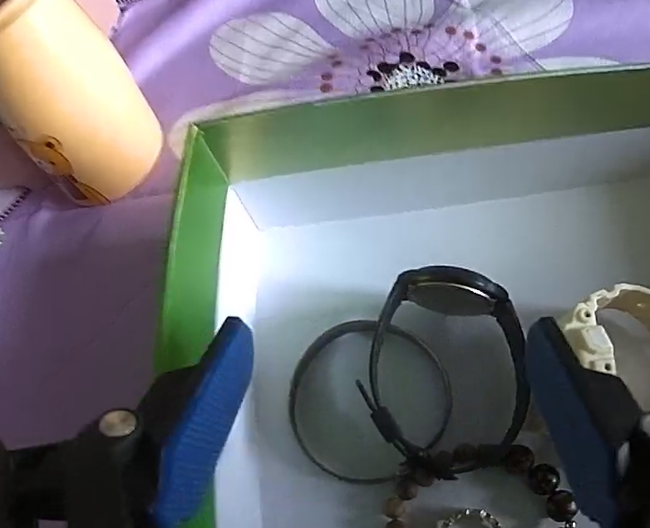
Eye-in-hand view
the surface at (400,105) vs the surface at (18,322) nearer camera	The surface at (400,105)
the surface at (48,474) z-depth	7.4 cm
the surface at (549,357) z-depth	9.7 cm
distance camera to the surface at (466,361)	18.3 cm
